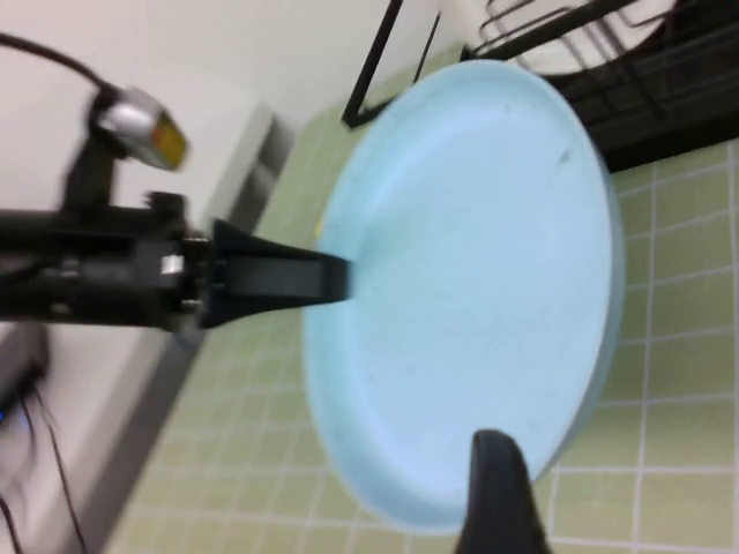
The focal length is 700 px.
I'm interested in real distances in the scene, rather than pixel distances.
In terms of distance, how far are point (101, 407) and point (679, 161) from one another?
24.81 inches

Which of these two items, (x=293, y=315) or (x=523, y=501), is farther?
(x=293, y=315)

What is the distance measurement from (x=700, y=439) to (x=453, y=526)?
170 mm

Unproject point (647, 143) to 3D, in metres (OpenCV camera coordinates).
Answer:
(0.194, -0.103, 0.488)

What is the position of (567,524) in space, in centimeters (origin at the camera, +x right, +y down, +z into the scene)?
(11.2, 13.0, 39.4)

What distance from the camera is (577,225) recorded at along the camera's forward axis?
0.886ft

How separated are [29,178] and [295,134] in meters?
0.615

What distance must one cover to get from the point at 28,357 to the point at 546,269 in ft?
2.742

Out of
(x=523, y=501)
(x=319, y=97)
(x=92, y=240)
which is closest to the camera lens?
(x=523, y=501)

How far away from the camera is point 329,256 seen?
37.2cm

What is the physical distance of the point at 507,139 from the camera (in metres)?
0.312

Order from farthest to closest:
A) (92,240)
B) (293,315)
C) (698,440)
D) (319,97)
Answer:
(319,97) → (293,315) → (698,440) → (92,240)

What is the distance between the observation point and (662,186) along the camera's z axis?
1.569 feet

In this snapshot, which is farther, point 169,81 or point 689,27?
point 169,81

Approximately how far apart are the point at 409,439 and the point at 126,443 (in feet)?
1.854

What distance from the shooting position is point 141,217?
1.108ft

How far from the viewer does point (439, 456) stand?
0.311 meters

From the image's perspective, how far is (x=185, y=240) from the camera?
1.098ft

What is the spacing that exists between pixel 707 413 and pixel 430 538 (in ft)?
0.601

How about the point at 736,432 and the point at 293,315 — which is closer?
the point at 736,432

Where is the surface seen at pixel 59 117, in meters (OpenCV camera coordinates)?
(-0.501, -0.286, 1.152)

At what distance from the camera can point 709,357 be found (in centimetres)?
39.3

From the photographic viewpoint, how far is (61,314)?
1.073 feet
